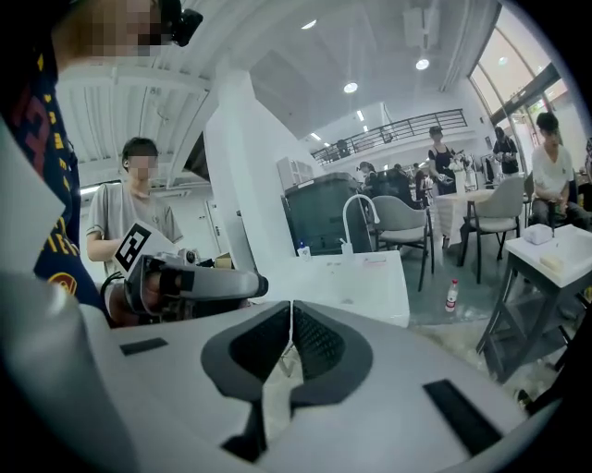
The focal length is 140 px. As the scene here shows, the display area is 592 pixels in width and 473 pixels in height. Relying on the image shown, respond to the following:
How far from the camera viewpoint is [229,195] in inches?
63.73

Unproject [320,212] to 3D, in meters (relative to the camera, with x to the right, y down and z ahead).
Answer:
(0.188, -0.164, 1.019)

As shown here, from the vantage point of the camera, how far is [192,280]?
108 millimetres

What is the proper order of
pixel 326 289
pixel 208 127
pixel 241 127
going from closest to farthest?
pixel 326 289
pixel 241 127
pixel 208 127

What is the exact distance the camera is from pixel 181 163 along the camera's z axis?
208.0 centimetres

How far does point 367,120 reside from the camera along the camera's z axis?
13.496 ft

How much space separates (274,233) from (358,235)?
59.8 centimetres

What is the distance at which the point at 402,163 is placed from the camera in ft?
12.801

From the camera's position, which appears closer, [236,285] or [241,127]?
[236,285]

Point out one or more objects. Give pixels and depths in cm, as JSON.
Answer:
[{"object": "soap", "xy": [375, 260], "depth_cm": 64.0}]

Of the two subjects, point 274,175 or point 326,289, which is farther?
point 274,175

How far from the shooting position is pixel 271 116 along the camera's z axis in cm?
258.8

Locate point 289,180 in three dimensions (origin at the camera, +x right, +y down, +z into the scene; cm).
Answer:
(-9.4, -97.3, 244.0)

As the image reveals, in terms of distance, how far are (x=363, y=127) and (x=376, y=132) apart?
1.776ft

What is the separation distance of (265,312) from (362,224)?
1.084 meters

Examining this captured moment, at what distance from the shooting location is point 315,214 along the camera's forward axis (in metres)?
1.044

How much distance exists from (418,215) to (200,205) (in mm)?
4924

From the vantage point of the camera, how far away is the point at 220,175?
1.572m
